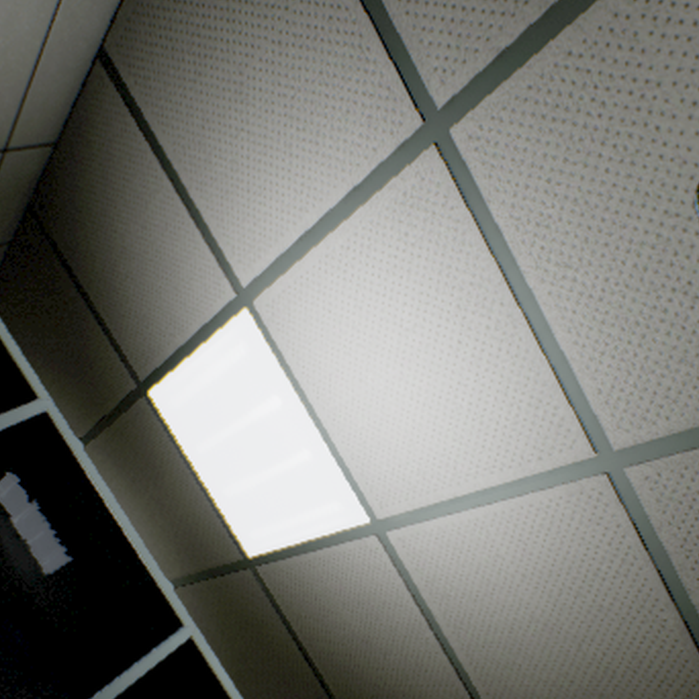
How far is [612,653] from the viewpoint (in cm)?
196

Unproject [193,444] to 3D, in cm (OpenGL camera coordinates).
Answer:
(-74, -47, -309)

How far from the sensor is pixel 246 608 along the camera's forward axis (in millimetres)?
3350

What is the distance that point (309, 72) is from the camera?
201 centimetres

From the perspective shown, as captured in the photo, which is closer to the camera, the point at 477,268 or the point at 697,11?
the point at 697,11

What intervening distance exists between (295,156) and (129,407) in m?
1.79

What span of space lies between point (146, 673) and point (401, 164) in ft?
10.4

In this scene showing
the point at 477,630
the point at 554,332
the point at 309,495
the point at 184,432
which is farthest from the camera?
the point at 184,432

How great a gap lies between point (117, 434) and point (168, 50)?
77.7 inches

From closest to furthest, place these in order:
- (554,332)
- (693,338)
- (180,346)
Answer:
(693,338)
(554,332)
(180,346)

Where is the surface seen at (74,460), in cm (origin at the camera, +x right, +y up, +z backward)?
(-163, -68, -384)

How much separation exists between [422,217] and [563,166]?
417 millimetres

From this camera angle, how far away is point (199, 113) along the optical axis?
234 cm

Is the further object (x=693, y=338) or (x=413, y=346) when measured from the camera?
(x=413, y=346)

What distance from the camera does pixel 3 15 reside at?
2.18 m

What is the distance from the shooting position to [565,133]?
1.62m

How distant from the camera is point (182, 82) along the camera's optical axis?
2340mm

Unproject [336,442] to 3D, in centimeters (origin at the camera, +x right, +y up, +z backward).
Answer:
(-5, -36, -245)

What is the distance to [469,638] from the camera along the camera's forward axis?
235 centimetres

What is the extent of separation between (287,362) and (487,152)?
3.53 ft

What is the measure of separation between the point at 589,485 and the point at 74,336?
2.67 metres

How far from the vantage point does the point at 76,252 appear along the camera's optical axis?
3126 millimetres

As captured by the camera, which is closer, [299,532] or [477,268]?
[477,268]
